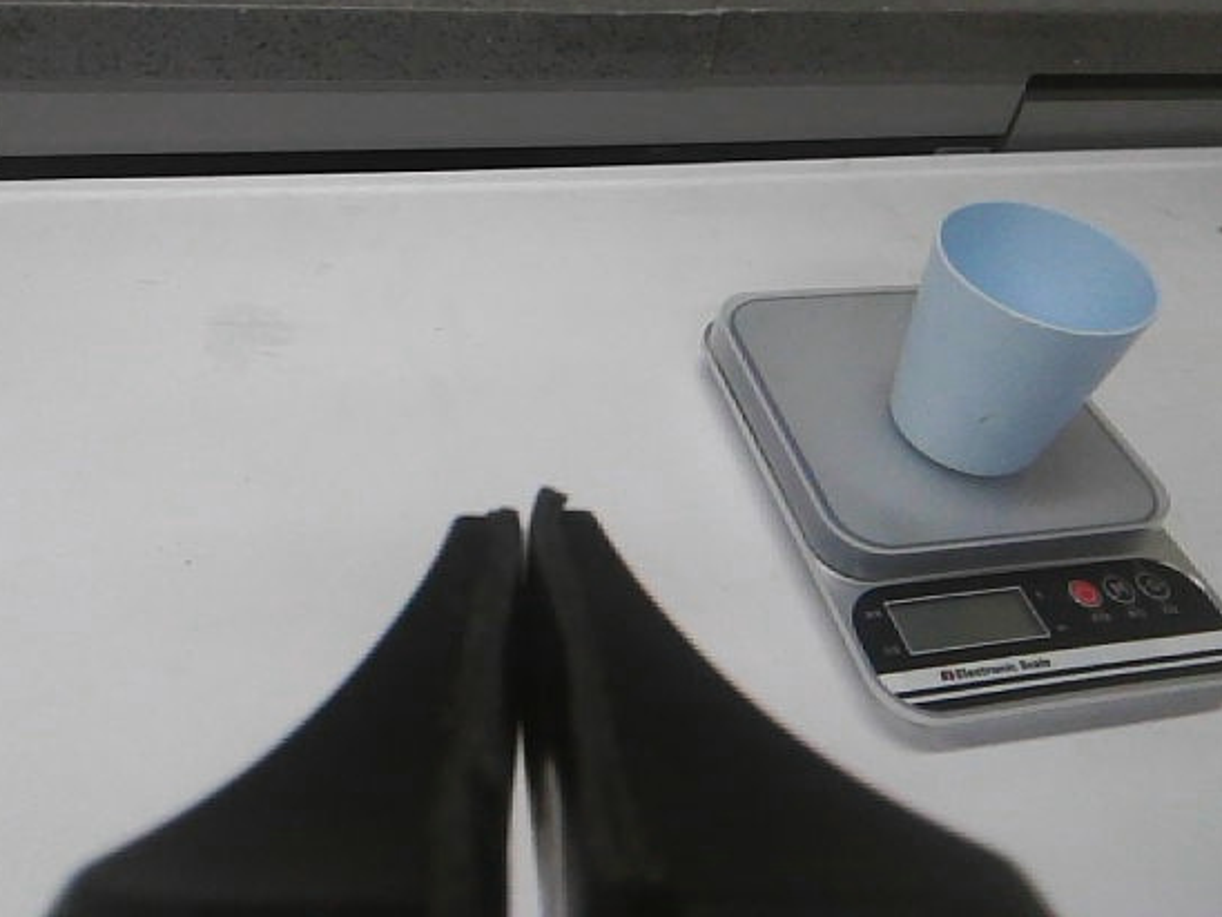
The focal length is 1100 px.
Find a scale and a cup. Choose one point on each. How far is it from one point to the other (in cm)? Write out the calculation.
Scale: at (1026, 594), depth ≈ 39.6 cm
Cup: at (993, 393), depth ≈ 38.2 cm
Offset across the image ≈ 7.5 cm
Depth offset = 39.6 − 38.2 = 1.4 cm
Total distance = √(offset across the image² + depth offset²) = √(7.5² + 1.4²) = 7.6 cm
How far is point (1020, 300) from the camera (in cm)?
41.2
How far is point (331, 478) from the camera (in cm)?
42.3
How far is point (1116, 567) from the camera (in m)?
0.410
